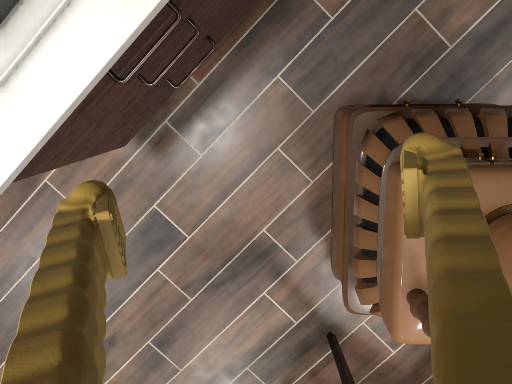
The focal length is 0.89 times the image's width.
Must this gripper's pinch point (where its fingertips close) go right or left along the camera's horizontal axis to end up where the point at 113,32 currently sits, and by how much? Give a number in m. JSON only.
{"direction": "left", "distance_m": 0.199}

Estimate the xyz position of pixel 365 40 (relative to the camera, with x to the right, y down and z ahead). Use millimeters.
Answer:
(347, -481, 1446)

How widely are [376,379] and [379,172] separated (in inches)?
37.42

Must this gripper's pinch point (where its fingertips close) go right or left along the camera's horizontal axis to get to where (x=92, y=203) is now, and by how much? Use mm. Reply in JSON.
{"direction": "left", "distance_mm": 76}

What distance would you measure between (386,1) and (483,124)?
22.11 inches

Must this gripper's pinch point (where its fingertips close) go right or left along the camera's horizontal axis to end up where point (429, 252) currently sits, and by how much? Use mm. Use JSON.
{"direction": "right", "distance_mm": 48}

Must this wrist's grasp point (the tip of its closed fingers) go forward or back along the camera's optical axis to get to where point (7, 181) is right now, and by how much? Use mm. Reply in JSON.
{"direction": "forward", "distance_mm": 460}

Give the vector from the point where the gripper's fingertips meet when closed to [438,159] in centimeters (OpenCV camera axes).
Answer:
(7.8, -1.5, -3.6)

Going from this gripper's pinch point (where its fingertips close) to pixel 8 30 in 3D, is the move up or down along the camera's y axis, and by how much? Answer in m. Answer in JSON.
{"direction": "up", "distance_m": 0.226}

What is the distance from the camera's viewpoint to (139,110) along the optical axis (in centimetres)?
119.6

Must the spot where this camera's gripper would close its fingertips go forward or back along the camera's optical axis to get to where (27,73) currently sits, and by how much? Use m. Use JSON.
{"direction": "forward", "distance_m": 0.416}

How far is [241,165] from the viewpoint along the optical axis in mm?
1544

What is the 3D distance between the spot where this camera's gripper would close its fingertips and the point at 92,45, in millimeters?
509

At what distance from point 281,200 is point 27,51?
3.396 feet

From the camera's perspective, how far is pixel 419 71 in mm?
1458

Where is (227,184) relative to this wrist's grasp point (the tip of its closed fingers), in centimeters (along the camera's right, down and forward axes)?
(-9.9, -2.7, 132.5)

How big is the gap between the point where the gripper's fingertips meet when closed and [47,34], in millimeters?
546

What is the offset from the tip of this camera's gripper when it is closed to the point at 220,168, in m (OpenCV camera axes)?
(-0.122, -0.081, 1.315)

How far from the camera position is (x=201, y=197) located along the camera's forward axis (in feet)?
5.157

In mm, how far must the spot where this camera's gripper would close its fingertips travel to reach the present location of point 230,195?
1336
